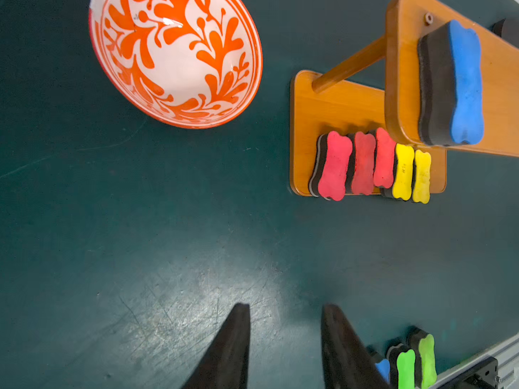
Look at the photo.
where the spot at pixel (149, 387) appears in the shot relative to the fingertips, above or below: Below.
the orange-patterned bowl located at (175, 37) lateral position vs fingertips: 0.095 metres left.
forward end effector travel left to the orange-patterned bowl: 0.174 metres.
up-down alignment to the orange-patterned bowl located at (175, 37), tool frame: 0.099 metres up.
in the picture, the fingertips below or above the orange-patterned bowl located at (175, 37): Below.
